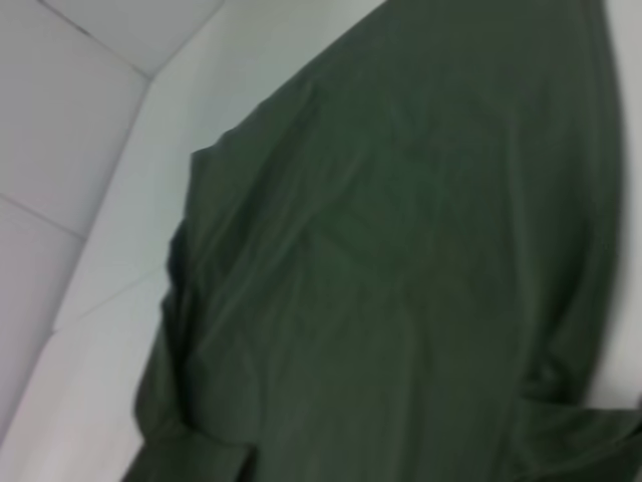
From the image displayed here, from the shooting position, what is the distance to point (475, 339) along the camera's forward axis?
30.9 cm

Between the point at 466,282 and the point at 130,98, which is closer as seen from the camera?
the point at 466,282

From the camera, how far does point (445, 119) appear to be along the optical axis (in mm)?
422

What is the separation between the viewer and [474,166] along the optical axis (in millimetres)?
374

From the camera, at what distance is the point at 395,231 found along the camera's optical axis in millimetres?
403

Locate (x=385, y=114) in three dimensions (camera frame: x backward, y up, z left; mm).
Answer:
(-489, 103, -47)

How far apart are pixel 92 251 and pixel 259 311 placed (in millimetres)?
591

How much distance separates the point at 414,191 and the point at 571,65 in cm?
11.9

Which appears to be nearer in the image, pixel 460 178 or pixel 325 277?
pixel 460 178

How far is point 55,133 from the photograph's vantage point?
1072mm

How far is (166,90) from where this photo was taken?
3.658ft

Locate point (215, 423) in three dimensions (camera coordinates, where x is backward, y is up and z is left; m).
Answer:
(-0.456, -0.134, 0.083)

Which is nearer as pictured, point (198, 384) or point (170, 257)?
point (198, 384)

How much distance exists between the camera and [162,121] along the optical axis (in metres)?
1.04

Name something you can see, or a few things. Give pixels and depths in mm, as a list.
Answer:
- shirt (402, 252): 387 mm

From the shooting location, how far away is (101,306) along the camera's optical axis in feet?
2.65

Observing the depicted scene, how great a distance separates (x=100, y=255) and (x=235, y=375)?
21.45 inches

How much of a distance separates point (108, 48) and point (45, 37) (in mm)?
118
